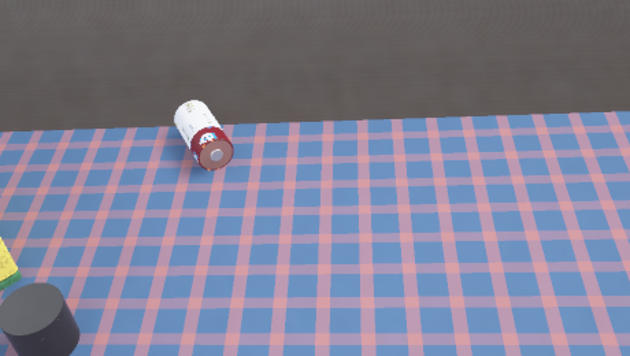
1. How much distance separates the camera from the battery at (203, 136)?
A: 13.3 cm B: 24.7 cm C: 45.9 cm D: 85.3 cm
C
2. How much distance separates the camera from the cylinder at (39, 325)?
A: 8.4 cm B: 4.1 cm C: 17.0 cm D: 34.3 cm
D
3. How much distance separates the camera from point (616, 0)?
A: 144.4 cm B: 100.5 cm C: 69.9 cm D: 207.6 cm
C
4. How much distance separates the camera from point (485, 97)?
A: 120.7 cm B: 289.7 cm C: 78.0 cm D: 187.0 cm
C
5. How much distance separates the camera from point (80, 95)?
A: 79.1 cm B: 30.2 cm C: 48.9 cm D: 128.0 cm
A
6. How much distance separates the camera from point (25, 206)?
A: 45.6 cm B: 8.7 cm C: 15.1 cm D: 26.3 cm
A
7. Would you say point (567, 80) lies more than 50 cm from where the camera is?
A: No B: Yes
B
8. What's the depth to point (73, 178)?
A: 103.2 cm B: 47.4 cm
B
